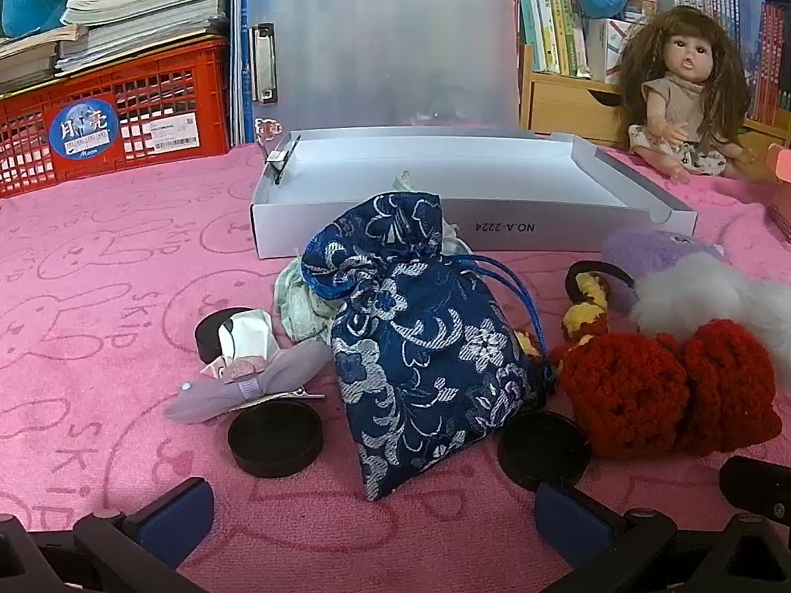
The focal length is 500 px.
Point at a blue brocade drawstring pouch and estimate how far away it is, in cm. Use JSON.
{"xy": [426, 345], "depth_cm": 15.6}
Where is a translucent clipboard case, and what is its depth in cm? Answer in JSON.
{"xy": [386, 53], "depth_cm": 49.4}
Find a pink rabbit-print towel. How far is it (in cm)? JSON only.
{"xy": [48, 358], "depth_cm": 21.5}
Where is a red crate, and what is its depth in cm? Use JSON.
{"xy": [101, 120], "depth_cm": 48.2}
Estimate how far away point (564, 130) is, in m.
0.559
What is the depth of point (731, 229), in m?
0.345
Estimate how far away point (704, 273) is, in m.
0.161
